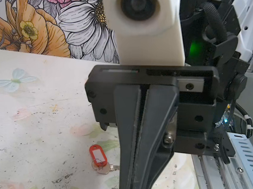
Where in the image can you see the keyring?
(123, 169)

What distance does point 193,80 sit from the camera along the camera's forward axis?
15.1 cm

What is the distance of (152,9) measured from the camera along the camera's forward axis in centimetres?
11.0

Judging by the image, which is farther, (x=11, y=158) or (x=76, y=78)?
(x=76, y=78)

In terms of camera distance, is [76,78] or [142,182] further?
[76,78]

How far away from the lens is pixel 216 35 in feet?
0.783

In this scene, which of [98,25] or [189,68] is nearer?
[189,68]

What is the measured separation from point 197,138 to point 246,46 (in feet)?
0.819

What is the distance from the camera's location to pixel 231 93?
1.181 feet

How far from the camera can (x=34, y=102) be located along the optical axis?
1.465ft

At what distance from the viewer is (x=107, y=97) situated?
161 mm

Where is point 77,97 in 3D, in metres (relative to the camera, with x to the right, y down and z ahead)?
(-0.116, 0.009, 0.480)

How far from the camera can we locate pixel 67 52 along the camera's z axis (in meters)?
0.732

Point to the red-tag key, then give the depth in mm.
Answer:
[99, 157], 338 mm

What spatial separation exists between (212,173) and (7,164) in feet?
1.115

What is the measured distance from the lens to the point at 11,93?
46.7cm

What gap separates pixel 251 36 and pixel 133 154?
324 mm

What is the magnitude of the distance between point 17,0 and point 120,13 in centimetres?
68.4

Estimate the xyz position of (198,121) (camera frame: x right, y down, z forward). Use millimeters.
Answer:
(58, 21, 161)
